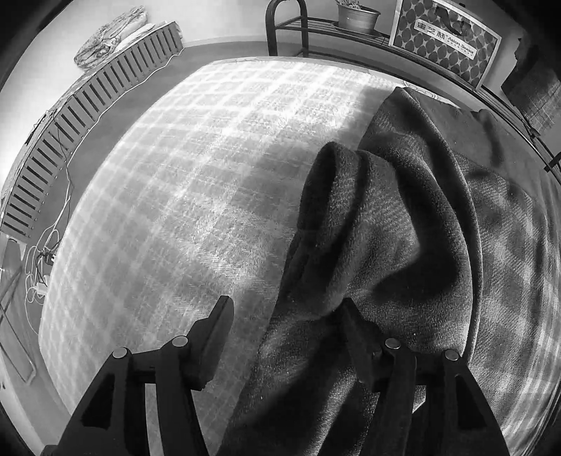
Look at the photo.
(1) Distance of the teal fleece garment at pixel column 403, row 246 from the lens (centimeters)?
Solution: 10.0 cm.
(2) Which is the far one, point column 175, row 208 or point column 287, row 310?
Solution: Point column 175, row 208.
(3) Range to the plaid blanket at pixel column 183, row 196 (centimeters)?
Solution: 16.1 cm.
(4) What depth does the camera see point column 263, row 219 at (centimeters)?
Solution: 14.4 cm.
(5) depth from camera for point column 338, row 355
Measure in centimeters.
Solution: 9.4 cm.
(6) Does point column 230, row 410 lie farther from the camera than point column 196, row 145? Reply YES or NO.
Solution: NO.
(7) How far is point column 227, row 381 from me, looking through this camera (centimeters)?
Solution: 11.1 cm.
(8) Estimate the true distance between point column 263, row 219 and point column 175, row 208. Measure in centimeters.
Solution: 7.6 cm.
